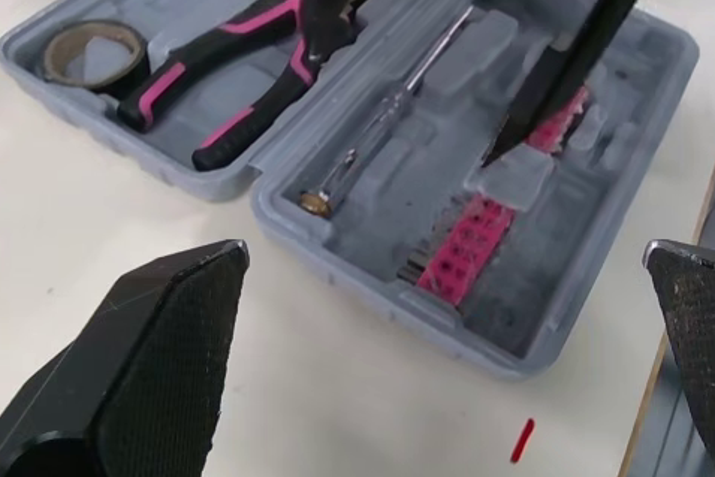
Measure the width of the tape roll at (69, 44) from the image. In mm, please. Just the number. 43
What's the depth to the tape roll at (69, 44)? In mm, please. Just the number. 250
